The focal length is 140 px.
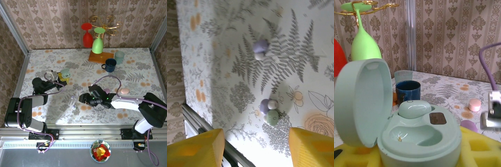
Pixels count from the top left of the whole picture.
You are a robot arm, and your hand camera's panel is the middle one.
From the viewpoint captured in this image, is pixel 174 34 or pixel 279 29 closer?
pixel 279 29

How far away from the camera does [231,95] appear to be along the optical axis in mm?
265

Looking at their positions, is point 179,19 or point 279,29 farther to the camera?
point 179,19

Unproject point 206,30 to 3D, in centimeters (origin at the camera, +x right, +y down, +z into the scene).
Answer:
(-10.0, -12.0, 31.1)

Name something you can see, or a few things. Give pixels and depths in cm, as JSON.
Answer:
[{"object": "purple earbud", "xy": [265, 105], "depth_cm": 17.7}, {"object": "green earbud", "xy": [272, 117], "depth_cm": 17.1}]

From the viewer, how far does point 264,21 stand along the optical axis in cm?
17.5

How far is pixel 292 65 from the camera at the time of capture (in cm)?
15.2

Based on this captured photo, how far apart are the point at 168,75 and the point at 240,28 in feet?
1.526

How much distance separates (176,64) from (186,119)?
9.16 inches

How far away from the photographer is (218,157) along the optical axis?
0.267ft

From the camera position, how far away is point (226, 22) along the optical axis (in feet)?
0.801

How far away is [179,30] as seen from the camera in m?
0.475

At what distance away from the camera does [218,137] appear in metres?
0.082

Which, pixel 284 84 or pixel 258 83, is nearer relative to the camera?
pixel 284 84

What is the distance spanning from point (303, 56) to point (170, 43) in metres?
0.559

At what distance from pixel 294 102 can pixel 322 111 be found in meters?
0.032

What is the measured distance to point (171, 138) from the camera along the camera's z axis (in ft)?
1.961

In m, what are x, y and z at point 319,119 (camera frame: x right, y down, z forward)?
(0.071, 0.037, 0.136)
